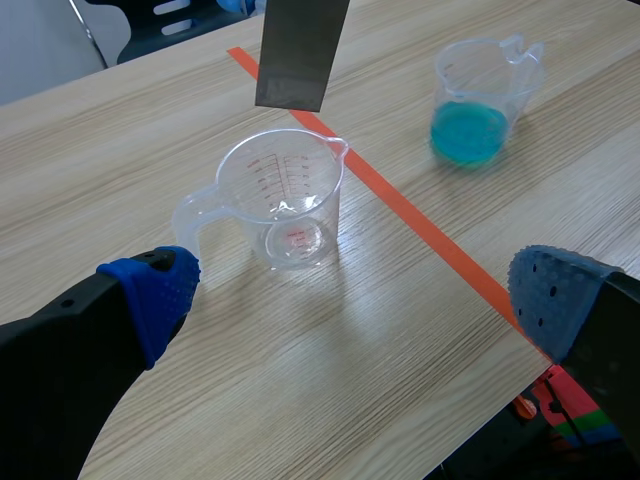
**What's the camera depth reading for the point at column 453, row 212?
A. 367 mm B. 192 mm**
A

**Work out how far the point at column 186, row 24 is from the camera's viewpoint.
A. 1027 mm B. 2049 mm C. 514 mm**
A

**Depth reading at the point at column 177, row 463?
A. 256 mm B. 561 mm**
A

